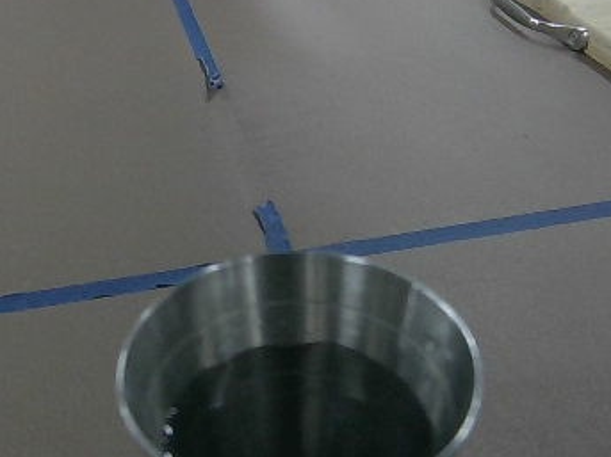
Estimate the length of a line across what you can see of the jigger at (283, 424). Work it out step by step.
Actual span ~ 5.9 cm
Edge pixels: (125, 424), (476, 424)
Apparent span = 476 - 125 = 351 px
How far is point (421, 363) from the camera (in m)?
0.162
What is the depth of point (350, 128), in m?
0.411
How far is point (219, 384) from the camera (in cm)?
16.8
